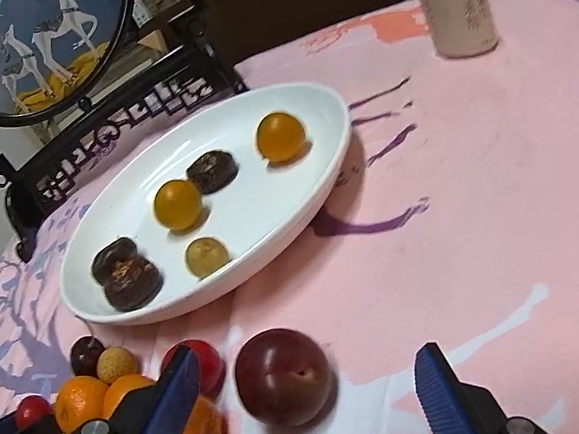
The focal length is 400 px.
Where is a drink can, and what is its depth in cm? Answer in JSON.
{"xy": [456, 8], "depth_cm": 27.9}
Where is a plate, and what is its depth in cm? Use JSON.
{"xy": [315, 191], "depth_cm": 20.2}
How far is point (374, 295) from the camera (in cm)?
18.7
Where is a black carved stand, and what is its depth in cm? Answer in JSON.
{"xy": [26, 24], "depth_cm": 34.2}
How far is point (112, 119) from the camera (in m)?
0.47
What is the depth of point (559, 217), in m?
0.17
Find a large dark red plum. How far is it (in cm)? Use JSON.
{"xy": [285, 377], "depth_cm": 14.1}
